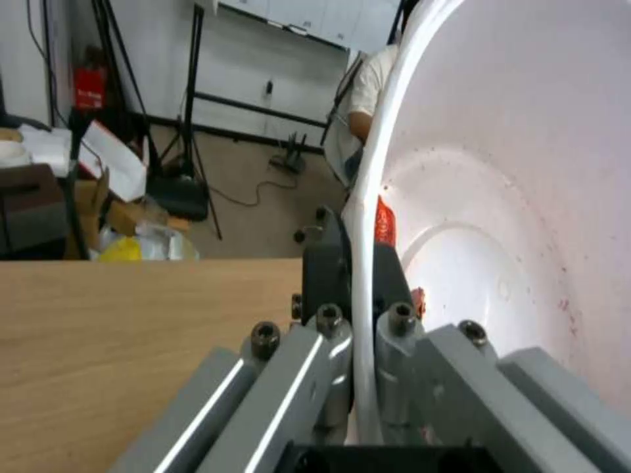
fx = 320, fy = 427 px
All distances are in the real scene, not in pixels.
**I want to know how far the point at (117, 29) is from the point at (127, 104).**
40 centimeters

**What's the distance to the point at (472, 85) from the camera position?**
19 centimeters

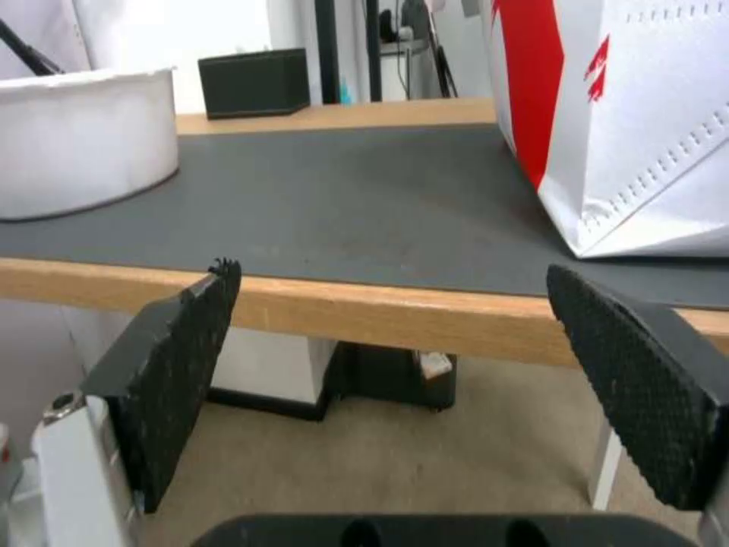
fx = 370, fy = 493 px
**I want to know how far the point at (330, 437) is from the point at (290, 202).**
93 centimeters

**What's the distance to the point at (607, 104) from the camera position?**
20 centimeters

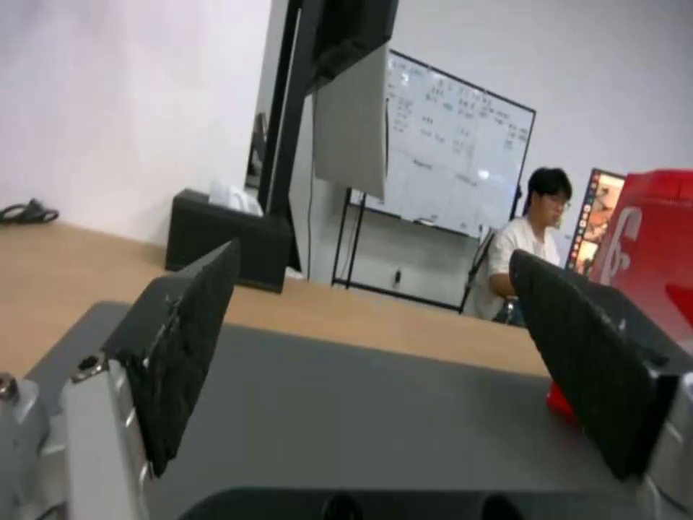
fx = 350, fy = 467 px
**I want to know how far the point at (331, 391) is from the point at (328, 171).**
171 centimeters

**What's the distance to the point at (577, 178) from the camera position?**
353 centimeters

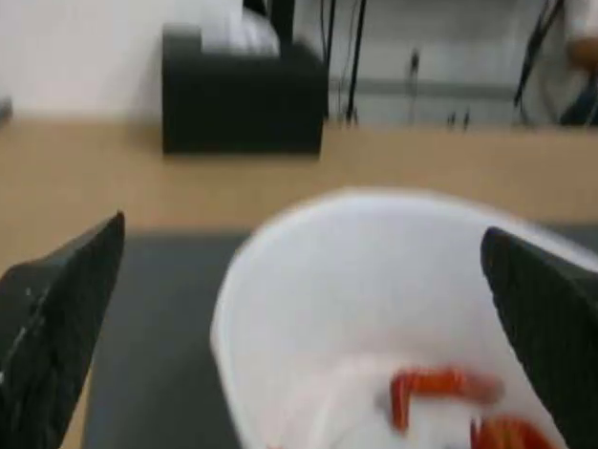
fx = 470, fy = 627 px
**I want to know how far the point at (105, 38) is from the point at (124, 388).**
45 centimeters

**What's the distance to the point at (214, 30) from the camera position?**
58 centimeters

